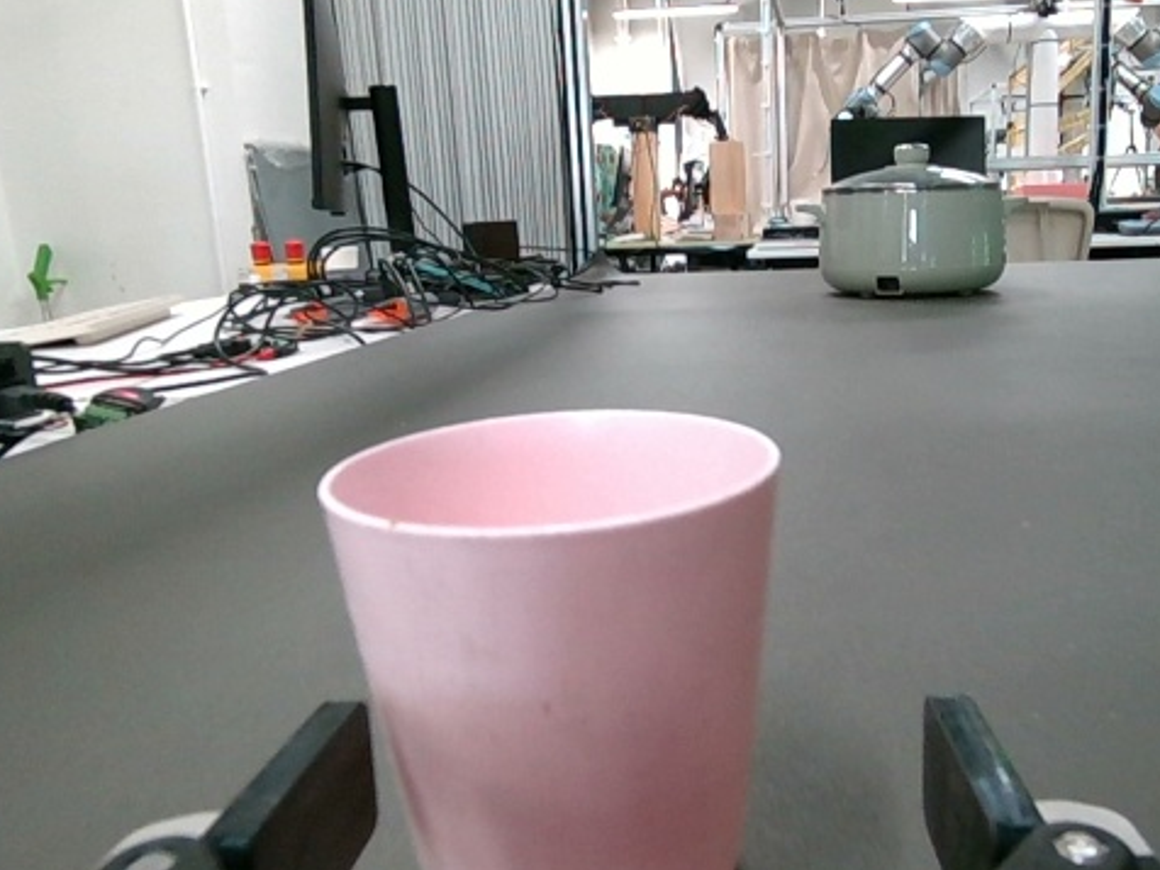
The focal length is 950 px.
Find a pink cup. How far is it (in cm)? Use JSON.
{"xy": [551, 573], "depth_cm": 12.6}
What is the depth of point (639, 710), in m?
0.138
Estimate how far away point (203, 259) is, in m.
2.597
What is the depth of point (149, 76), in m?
2.515
